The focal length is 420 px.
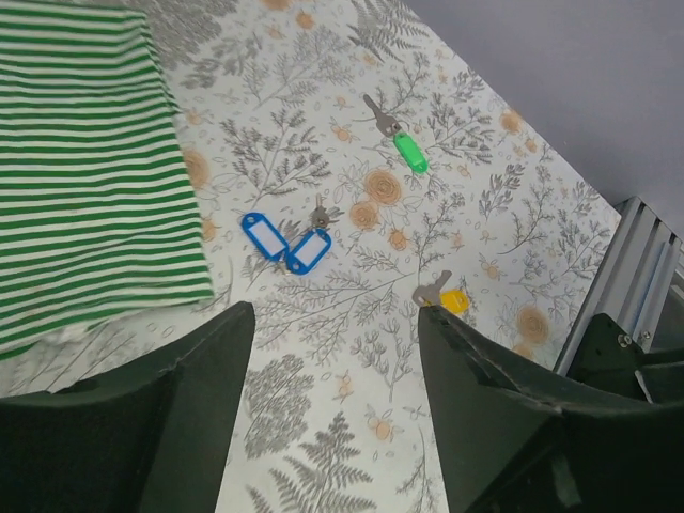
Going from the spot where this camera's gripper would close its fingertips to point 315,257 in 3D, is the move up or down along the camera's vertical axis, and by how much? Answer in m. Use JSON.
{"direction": "up", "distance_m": 0.023}

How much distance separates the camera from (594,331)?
0.428 meters

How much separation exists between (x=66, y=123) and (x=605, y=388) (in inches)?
19.11

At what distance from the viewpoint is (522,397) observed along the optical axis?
0.071 meters

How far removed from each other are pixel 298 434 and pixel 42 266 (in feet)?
0.673

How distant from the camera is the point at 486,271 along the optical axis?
41.6cm

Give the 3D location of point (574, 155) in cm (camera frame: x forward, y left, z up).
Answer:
(57.6, -32.1, 14.9)

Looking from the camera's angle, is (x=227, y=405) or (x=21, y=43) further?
(x=21, y=43)

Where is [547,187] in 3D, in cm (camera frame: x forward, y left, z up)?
(49.9, -24.5, 9.0)

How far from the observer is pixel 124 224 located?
0.294 m

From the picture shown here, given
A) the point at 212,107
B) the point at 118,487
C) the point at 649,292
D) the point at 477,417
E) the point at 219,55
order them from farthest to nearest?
the point at 649,292 → the point at 219,55 → the point at 212,107 → the point at 477,417 → the point at 118,487

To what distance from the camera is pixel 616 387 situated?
34.9cm

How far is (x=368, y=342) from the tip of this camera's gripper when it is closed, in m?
0.201

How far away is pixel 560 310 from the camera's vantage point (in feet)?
1.426

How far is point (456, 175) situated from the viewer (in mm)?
449

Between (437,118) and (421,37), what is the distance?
0.123 metres

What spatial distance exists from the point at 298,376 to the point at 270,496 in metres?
0.081

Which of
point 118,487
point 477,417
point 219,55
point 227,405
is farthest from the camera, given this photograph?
point 219,55

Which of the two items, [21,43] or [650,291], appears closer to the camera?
[21,43]

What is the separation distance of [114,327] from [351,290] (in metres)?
0.179

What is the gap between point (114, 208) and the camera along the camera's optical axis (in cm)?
29.6

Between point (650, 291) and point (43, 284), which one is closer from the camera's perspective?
point (43, 284)

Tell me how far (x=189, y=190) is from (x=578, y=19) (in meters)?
0.477

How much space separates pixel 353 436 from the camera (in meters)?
0.312

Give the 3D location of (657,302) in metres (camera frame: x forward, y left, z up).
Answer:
(0.496, -0.378, -0.049)

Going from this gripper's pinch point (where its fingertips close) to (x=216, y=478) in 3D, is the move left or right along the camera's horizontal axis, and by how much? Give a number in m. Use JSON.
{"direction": "left", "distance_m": 0.031}

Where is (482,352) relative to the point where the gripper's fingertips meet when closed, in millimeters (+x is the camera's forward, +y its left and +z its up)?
(-52, -36, -3)
